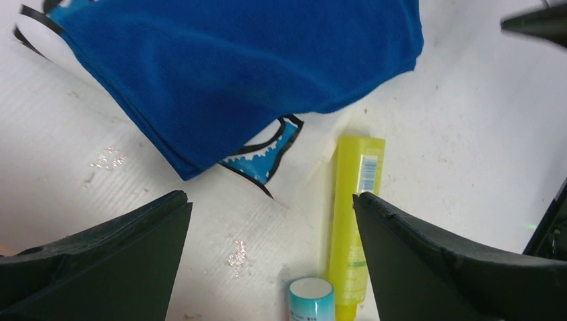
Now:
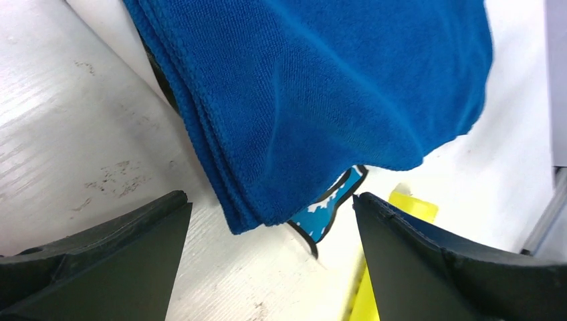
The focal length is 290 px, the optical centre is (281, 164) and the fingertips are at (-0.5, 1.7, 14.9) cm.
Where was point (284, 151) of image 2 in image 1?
[197, 114]
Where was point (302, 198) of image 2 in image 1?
[223, 146]
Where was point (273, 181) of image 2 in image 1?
[193, 136]
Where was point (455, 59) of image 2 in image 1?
[358, 10]
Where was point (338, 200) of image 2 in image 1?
[280, 151]
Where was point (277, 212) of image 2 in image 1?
[203, 157]
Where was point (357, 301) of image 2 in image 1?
[334, 225]
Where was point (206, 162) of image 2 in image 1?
[145, 132]
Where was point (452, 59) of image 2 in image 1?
[355, 10]
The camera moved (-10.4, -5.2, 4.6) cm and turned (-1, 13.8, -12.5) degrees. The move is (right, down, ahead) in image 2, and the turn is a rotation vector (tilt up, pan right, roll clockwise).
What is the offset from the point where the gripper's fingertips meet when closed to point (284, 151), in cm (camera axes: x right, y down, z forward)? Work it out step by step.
Match in image 1: (197, 114)
Lens distortion: small
Corrected for the turn = (197, 114) rotated by (1, -13.8, 12.5) degrees = (130, 76)
Parallax in x = 130 - 284 = -154 px
Pixels from centre = 130 - 281 = -151 px
Depth = (focal length * move right - pixels from centre * move ahead) / parallax = (290 * (-10.4) - (-151) * 4.6) / (-154) = (-3016 - (-694.6)) / (-154) = -2321.4 / (-154) = 15.1 cm
Right of the camera = (x - centre x) * depth / focal length = (284 - 281) * 15.1 / 290 = 0.2 cm
Down from the camera = (y - centre y) * depth / focal length = (151 - 164) * 15.1 / 290 = -0.7 cm
Offset = (right, down, depth) - fingertips = (0.2, -0.7, 15.1) - (-0.5, 1.7, 14.9) = (0.7, -2.4, 0.2) cm
If I closed now, would that point be between the fingertips? no
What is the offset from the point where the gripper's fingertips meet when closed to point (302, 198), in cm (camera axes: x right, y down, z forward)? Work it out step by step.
Match in image 1: (223, 146)
Lens distortion: small
Corrected for the turn = (223, 146) rotated by (1, -13.8, 12.5) degrees = (152, 118)
Parallax in x = 152 - 302 = -150 px
Pixels from centre = 152 - 281 = -129 px
Depth = (focal length * move right - pixels from centre * move ahead) / parallax = (290 * (-10.4) - (-129) * 4.6) / (-150) = (-3016 - (-593.4)) / (-150) = -2422.6 / (-150) = 16.2 cm
Right of the camera = (x - centre x) * depth / focal length = (302 - 281) * 16.2 / 290 = 1.2 cm
Down from the camera = (y - centre y) * depth / focal length = (198 - 164) * 16.2 / 290 = 1.9 cm
Offset = (right, down, depth) - fingertips = (1.2, 1.9, 16.2) - (-0.5, 1.7, 14.9) = (1.7, 0.2, 1.3) cm
If I closed now, would that point be between the fingertips? maybe
